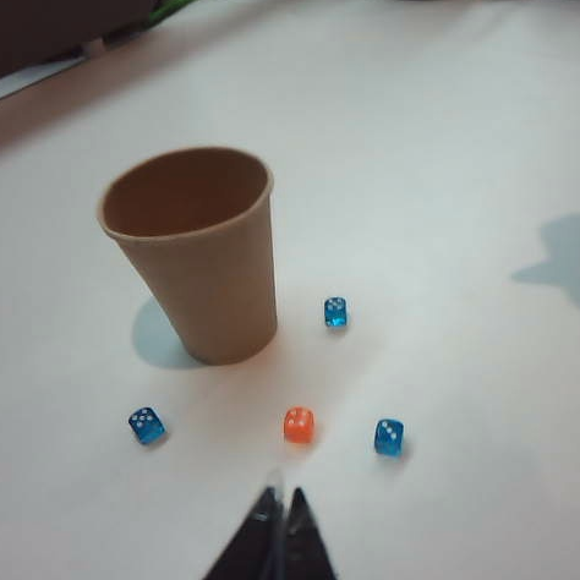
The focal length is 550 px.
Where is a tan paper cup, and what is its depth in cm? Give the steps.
Pixel: (187, 215)
Edge pixels: (157, 157), (275, 329)
Span in pixels = sqrt((275 - 157)^2 + (329 - 157)^2) = 209 px
True span: about 10.5 cm
Depth = focal length * true span / span in pixels = 550 * 10.5 / 209 = 27.6 cm
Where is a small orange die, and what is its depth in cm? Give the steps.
Pixel: (299, 420)
Edge pixels: (299, 406), (299, 442)
Span in pixels = 442 - 406 = 36 px
True span: about 1.5 cm
Depth = focal length * true span / span in pixels = 550 * 1.5 / 36 = 22.9 cm
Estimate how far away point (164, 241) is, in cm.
22.1
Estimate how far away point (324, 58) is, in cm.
57.4
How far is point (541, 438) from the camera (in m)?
0.245
